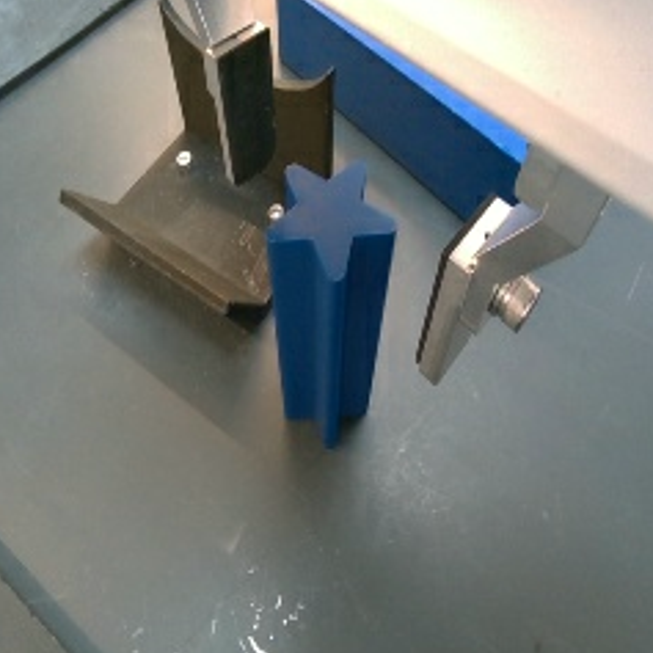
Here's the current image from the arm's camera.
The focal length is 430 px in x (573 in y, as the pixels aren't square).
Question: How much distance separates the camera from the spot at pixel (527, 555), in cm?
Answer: About 19.4 cm.

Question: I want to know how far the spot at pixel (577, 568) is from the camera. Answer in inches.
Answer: About 7.5 in.

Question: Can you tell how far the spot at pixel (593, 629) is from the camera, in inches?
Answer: About 7.2 in.

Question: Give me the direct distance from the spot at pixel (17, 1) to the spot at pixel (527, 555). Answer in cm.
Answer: About 46.3 cm.

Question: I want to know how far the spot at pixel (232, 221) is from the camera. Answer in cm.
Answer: About 26.9 cm.

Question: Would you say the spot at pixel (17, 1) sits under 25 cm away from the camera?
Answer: Nope.

